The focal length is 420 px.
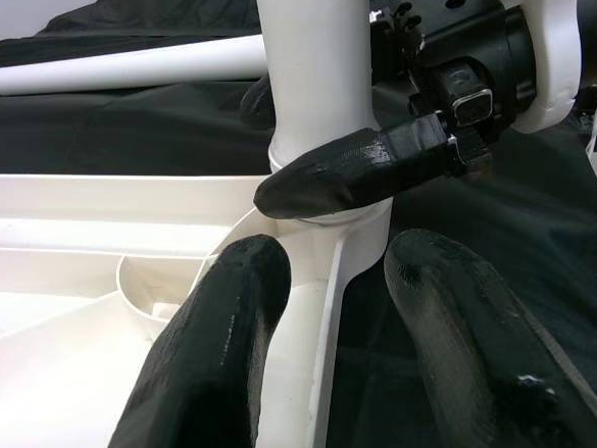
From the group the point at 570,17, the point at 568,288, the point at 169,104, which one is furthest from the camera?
the point at 169,104

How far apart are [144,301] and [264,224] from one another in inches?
2.52

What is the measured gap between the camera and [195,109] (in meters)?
0.34

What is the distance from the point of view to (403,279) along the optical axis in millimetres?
88

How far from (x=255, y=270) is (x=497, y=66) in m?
0.10

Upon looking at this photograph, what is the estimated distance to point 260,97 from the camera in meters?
0.20

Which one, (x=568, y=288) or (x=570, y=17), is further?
(x=568, y=288)

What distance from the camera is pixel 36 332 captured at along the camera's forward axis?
6.57 inches

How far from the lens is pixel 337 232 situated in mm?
167

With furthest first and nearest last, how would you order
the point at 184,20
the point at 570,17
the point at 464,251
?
1. the point at 184,20
2. the point at 570,17
3. the point at 464,251

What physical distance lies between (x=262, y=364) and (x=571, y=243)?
187mm

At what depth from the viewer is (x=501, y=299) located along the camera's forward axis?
0.07 meters

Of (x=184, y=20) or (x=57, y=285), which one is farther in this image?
(x=184, y=20)

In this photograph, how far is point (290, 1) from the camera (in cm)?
12.5

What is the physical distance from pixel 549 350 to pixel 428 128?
86mm

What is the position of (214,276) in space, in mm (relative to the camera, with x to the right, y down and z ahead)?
(-15, 9, 75)

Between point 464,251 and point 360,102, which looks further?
point 360,102

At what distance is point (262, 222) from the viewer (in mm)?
177

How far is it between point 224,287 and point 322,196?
74 millimetres

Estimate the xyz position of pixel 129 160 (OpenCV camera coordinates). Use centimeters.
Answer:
(-12.1, -4.5, 29.8)

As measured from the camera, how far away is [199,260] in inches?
6.77

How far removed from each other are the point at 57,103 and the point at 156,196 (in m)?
0.23

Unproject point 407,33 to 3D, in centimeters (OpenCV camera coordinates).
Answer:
(3.8, -6.7, 14.4)
